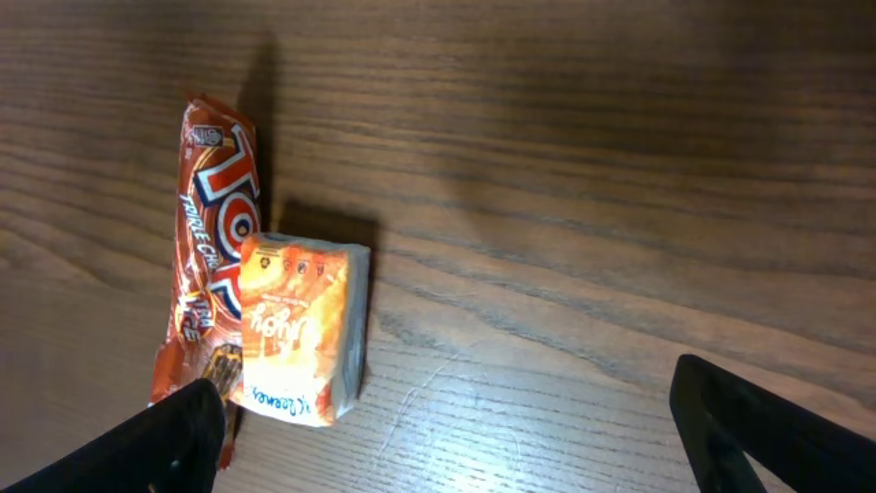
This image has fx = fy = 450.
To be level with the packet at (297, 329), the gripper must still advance three inches.
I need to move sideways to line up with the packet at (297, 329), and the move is two inches to the left.
